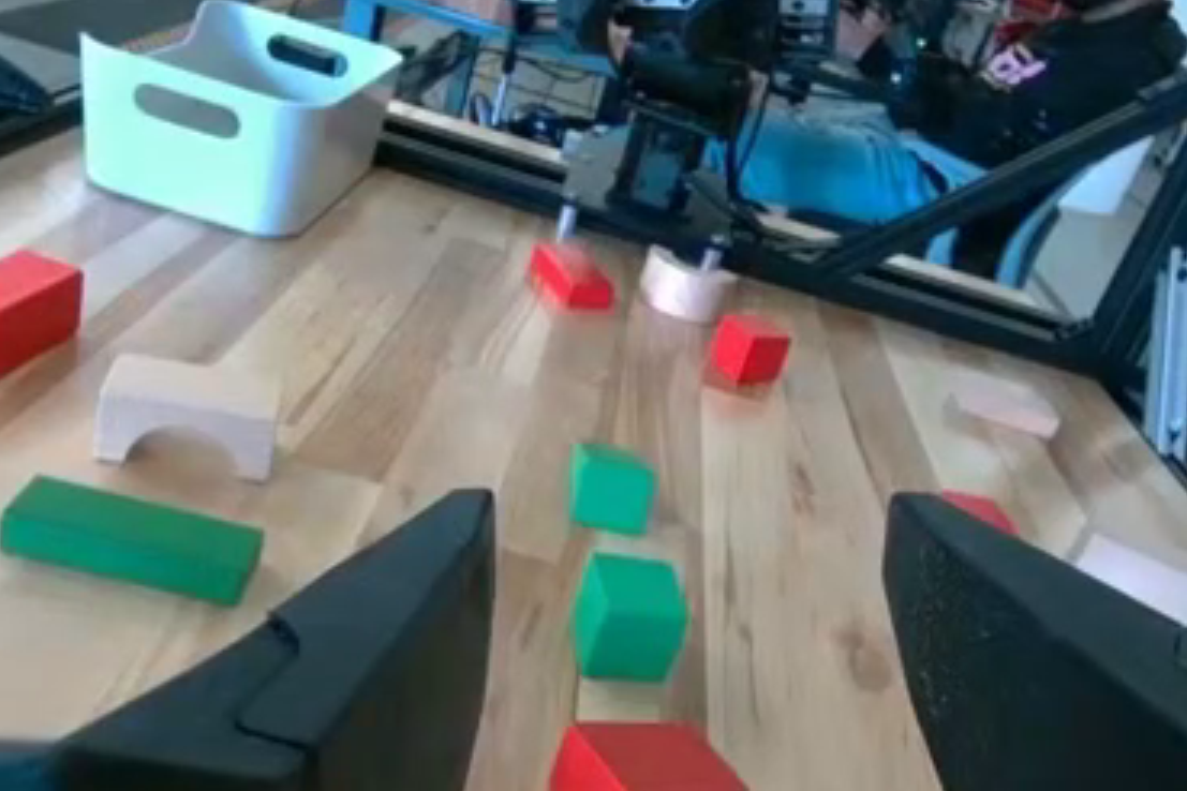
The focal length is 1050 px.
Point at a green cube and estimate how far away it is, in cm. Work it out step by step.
Position in the image: (632, 606)
Endpoints: (626, 676), (635, 558)
Size in pixels = √((635 - 626)² + (676 - 558)²) = 118 px
True size ≈ 4.0 cm
Depth = focal length × true size / size in pixels = 1050 × 4.0 / 118 = 35.6 cm
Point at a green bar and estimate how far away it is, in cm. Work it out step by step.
Position in the image: (82, 528)
Endpoints: (3, 509), (254, 570)
Size in pixels = √((254 - 3)² + (570 - 509)²) = 258 px
True size ≈ 7.8 cm
Depth = focal length × true size / size in pixels = 1050 × 7.8 / 258 = 31.7 cm
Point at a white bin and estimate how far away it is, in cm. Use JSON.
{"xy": [233, 117], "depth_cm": 57.9}
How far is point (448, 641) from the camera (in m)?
0.083
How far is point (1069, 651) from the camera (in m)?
0.072
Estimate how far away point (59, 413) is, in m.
0.394
